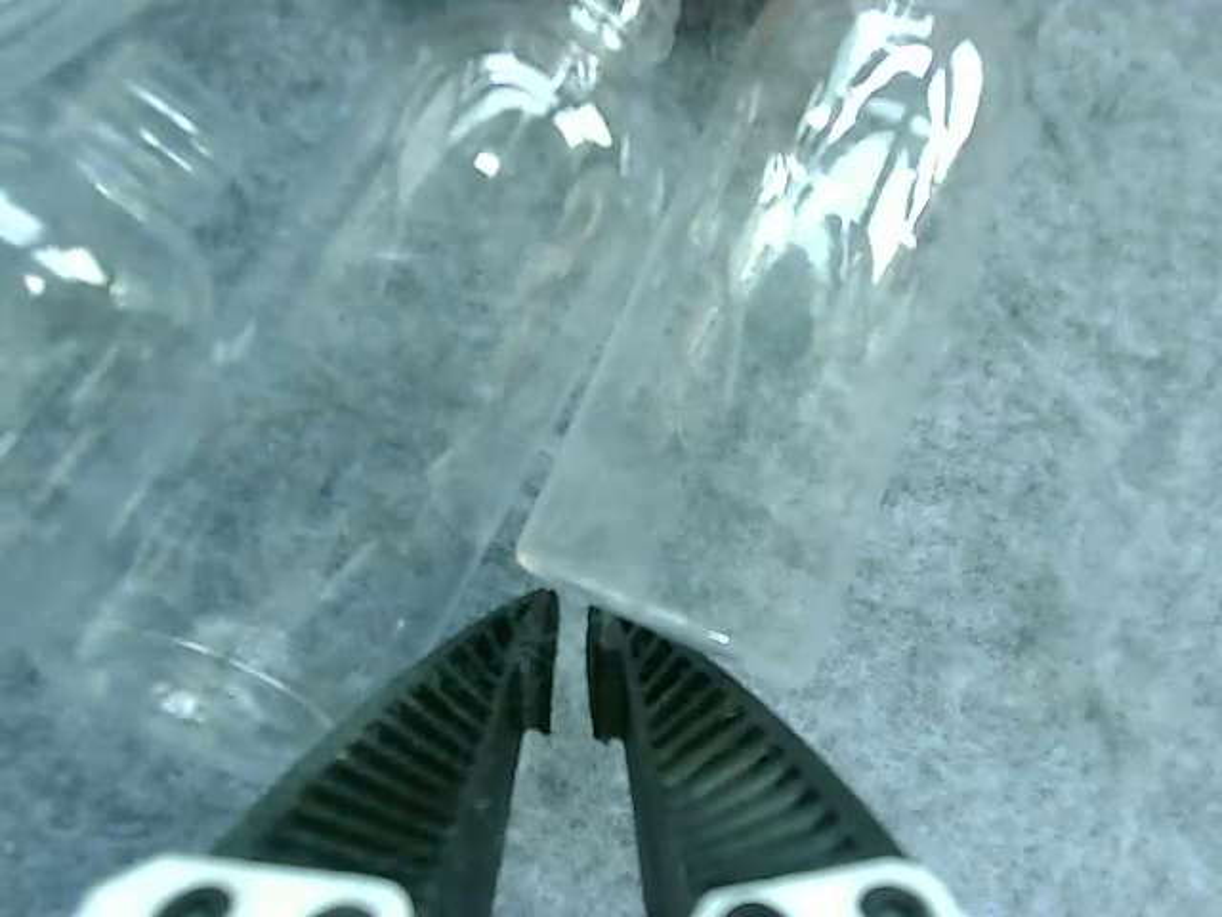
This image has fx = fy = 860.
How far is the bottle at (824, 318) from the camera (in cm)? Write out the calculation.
Actual size ≈ 5.1 cm
Opposite edges: (654, 246), (935, 366)
Size in the image = √((935 - 654)² + (366 - 246)²) = 306 px
Depth = focal length · actual size / size in the image = 860 · 5.1 / 306 = 14.3 cm
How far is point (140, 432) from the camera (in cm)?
12.2
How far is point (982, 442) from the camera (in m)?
0.14
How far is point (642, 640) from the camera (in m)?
0.11
